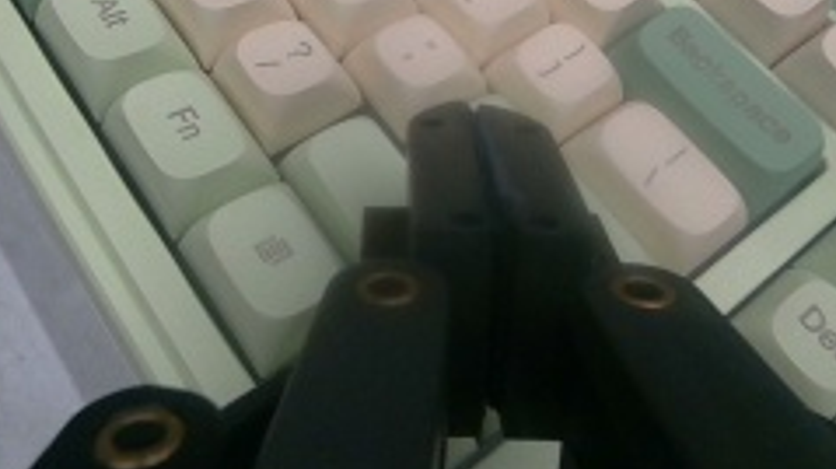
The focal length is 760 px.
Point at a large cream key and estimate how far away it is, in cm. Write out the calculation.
Pixel: (652, 183)
Endpoints: (601, 123), (720, 251)
Apparent span = √((720 − 601)² + (251 − 123)²) = 175 px
Actual span ≈ 2.6 cm
Distance = focal length × actual span / apparent span = 760 × 2.6 / 175 = 11.3 cm
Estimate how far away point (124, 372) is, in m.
0.116
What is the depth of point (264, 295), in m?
0.097
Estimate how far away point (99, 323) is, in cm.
12.0
